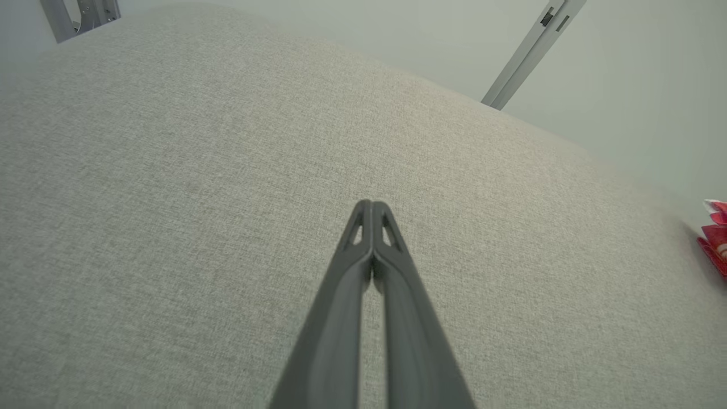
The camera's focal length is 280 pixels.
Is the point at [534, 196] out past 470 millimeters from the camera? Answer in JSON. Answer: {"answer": false}
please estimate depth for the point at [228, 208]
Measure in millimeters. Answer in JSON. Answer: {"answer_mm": 169}
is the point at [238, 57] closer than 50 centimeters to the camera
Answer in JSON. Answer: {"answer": true}
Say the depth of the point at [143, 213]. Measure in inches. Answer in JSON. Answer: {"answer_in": 6.0}
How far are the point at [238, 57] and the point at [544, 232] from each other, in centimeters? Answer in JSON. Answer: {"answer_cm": 34.0}
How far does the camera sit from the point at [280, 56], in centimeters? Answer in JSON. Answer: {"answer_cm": 29.9}
